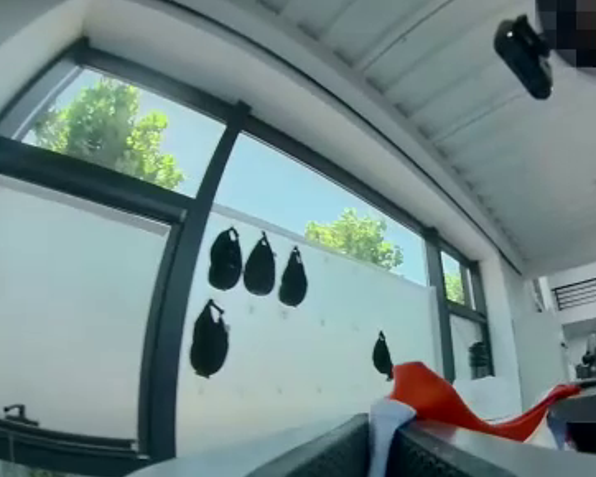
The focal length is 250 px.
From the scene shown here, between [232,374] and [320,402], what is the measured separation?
0.402m

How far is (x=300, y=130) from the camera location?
56.21 inches

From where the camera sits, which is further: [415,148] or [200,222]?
[415,148]

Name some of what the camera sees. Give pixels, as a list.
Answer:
- red band [451, 402]

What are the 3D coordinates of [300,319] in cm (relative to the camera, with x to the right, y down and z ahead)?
(0.2, 35.7, 107.4)

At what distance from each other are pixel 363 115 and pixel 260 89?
0.563m

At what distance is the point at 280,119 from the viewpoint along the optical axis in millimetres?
1380

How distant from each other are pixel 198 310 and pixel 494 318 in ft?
8.385

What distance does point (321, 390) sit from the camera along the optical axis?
3.150 feet

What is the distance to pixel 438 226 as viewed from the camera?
1.945 m

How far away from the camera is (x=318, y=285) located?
47.46 inches

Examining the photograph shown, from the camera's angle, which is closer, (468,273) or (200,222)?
(200,222)

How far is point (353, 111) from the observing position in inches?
53.48

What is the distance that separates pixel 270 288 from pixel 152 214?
0.541m

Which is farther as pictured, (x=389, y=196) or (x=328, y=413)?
(x=389, y=196)

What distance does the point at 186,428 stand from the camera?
0.686 metres

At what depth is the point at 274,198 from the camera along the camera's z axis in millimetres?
1310

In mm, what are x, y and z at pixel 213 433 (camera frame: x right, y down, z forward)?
(-337, 643, 712)
